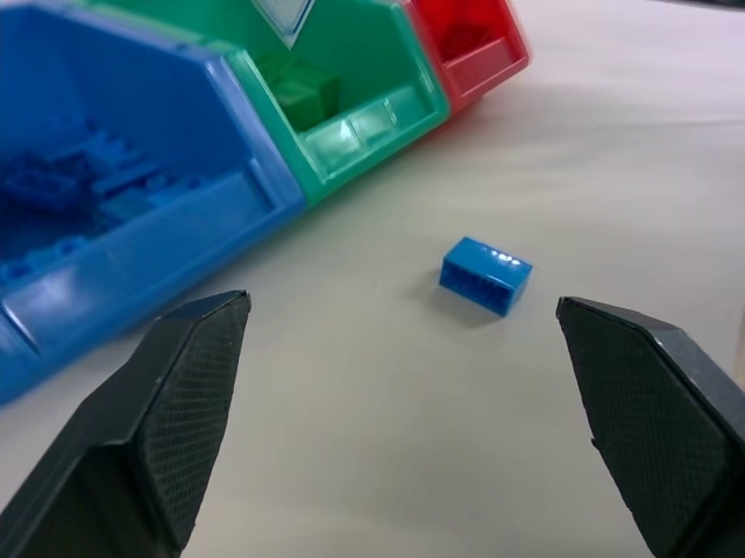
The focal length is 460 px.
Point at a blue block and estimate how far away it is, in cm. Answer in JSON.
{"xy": [485, 274], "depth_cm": 18.0}
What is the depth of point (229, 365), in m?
0.088
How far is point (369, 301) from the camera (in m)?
0.189
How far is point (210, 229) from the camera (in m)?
0.158
